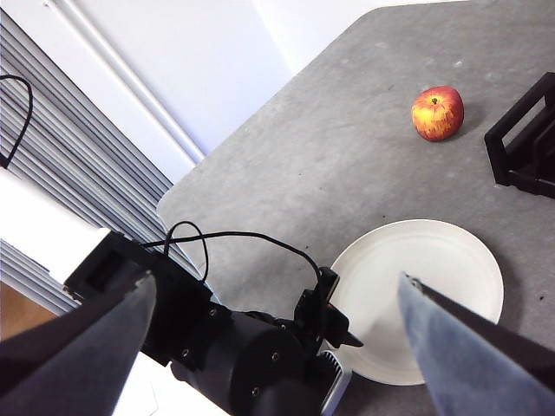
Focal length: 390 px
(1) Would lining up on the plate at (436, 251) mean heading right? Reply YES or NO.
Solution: YES
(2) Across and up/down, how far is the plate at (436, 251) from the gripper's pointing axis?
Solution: 18.2 cm to the right; 14.7 cm down
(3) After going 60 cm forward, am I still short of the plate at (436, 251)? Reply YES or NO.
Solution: NO
